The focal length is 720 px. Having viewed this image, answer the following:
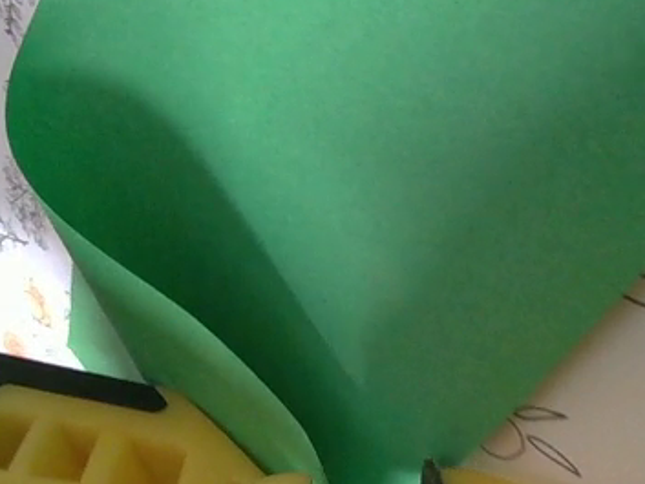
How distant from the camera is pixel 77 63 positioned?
0.115 meters

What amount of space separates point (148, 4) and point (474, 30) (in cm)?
5.2

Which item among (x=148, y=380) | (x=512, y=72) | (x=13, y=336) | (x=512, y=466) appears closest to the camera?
(x=512, y=72)

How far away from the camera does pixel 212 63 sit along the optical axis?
9.4 centimetres

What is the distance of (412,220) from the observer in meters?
0.080

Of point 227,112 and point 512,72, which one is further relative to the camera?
point 227,112

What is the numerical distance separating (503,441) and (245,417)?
1.66 inches

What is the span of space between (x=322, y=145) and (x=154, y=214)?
0.044 m

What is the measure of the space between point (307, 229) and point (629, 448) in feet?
0.151

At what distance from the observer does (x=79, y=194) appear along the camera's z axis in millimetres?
129

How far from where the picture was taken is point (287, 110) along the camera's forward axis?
0.288 ft

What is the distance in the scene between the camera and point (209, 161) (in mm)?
103

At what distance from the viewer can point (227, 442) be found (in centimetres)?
11.7

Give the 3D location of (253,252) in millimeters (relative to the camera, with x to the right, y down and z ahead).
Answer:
(-10, 2, 104)

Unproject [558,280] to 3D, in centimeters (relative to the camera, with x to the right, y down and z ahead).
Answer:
(2.4, 0.4, 7.0)

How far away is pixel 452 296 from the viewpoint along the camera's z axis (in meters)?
0.081

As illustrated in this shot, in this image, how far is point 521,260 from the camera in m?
0.072

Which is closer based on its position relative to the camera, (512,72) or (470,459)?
(512,72)

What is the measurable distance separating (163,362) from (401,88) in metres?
0.070

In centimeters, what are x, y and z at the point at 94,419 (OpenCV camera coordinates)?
(-3.6, 2.8, 11.6)

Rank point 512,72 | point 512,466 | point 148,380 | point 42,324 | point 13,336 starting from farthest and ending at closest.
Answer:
point 13,336 > point 42,324 > point 148,380 > point 512,466 > point 512,72

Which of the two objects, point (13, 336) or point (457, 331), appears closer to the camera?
point (457, 331)

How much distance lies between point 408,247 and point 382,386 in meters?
0.022
